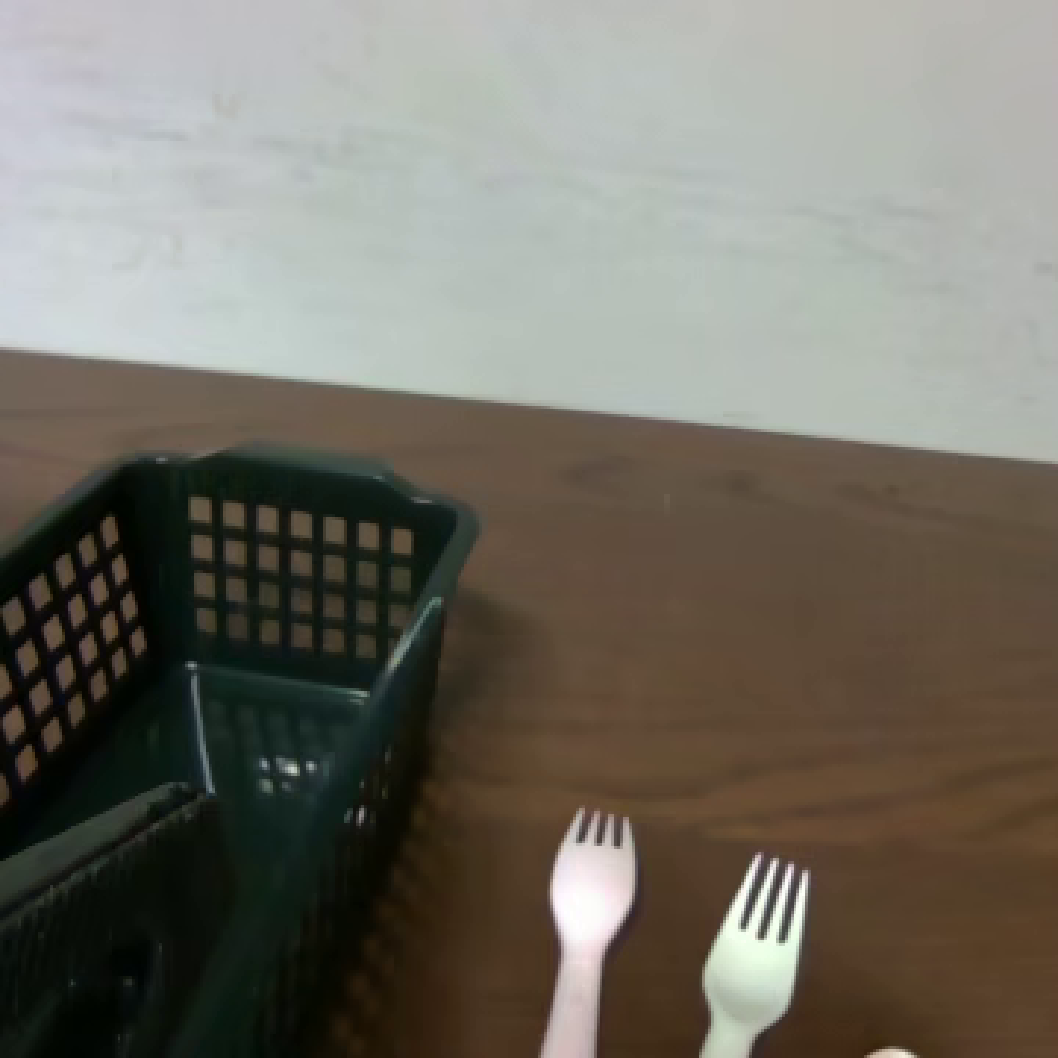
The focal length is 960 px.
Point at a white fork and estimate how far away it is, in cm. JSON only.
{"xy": [750, 971], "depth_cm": 27.9}
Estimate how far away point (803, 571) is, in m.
0.485
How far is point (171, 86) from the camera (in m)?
0.511
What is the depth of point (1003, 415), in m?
0.640
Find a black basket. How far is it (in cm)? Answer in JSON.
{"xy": [189, 642], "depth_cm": 34.9}
